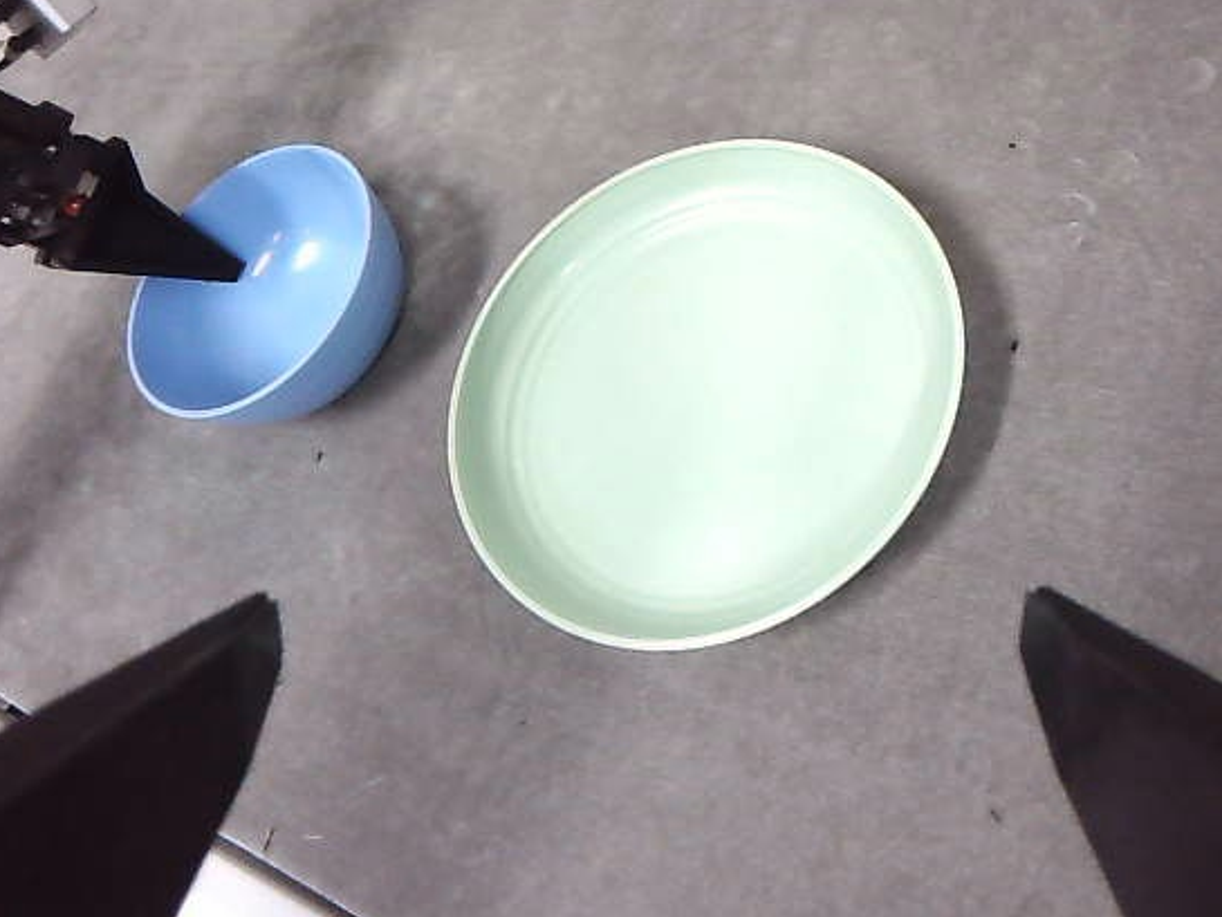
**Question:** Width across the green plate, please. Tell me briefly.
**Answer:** 19.5cm wide.

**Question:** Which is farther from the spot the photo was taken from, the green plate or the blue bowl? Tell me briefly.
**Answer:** The blue bowl, by depth.

